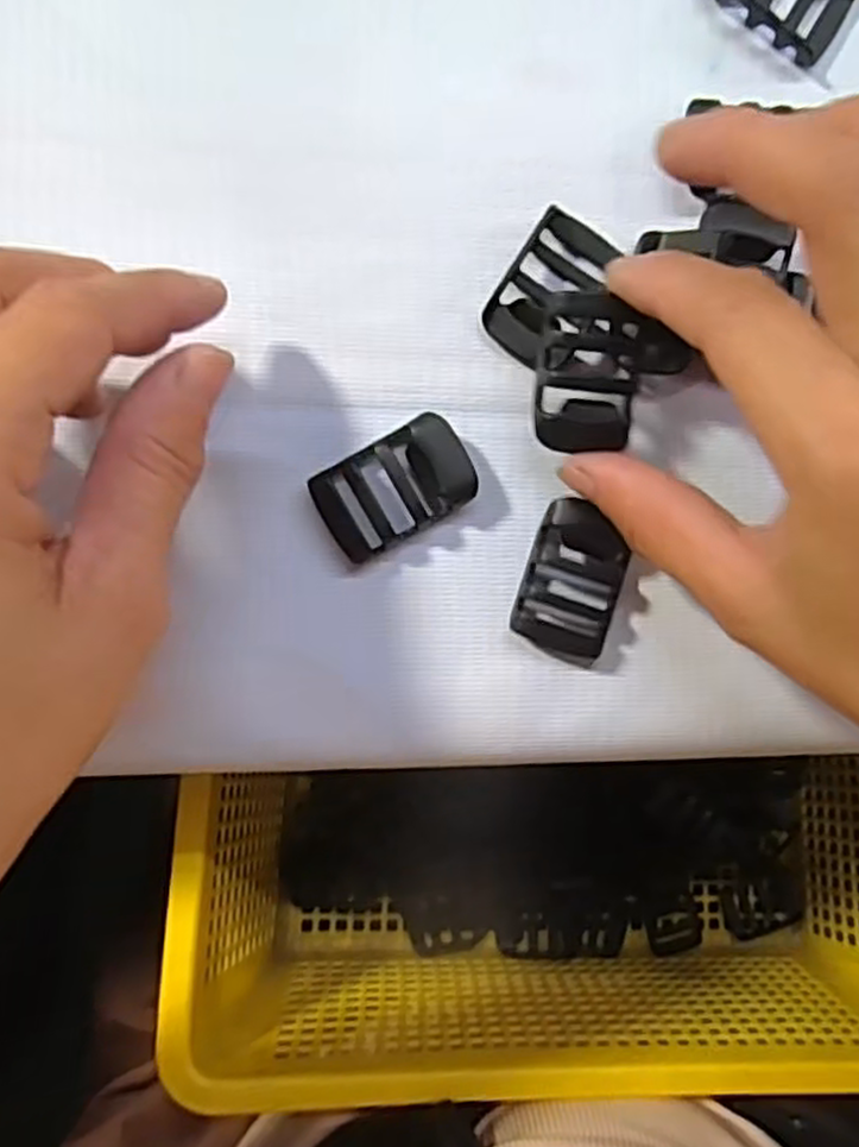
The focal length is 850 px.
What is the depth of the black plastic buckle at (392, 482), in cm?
21.3
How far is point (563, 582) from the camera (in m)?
0.216
